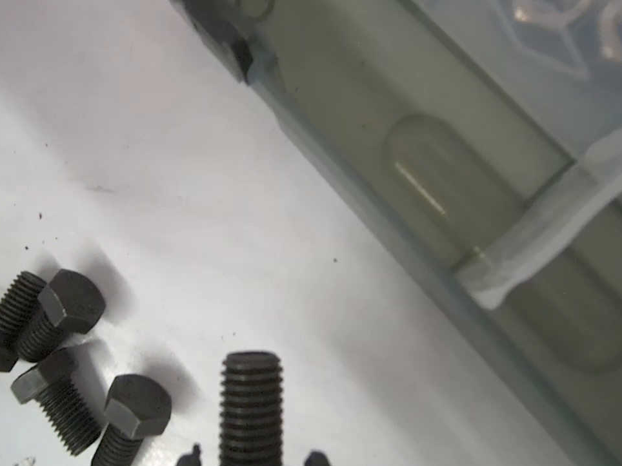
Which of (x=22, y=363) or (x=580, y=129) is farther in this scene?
(x=22, y=363)

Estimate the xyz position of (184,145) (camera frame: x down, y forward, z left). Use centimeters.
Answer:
(-3.3, 16.7, 5.1)

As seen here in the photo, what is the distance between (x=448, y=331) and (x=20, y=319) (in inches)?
6.15

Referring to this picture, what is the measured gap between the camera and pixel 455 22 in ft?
0.489

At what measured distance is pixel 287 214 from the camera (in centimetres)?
16.1

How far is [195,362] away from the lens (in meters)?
0.158

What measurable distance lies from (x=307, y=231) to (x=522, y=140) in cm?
7.6

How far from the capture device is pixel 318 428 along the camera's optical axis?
0.501 ft

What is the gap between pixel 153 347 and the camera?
0.160 metres

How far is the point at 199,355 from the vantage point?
158mm

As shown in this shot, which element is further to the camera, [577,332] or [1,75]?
[1,75]

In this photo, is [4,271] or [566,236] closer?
[566,236]

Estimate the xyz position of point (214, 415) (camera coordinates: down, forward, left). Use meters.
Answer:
(0.063, 0.156, 0.036)

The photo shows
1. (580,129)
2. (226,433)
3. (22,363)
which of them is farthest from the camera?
(22,363)

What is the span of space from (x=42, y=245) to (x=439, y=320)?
0.513 feet

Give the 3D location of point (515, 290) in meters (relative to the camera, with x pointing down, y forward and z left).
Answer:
(0.017, 0.151, -0.064)

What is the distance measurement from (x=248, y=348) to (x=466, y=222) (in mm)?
86

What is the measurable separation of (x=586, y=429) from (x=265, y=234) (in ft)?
0.377

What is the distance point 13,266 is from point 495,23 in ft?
0.638

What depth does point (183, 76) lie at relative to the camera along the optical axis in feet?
0.556

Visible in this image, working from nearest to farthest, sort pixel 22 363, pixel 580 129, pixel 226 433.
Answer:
pixel 226 433 < pixel 580 129 < pixel 22 363

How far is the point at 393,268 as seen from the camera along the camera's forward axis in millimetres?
156

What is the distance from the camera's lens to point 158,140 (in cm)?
16.8
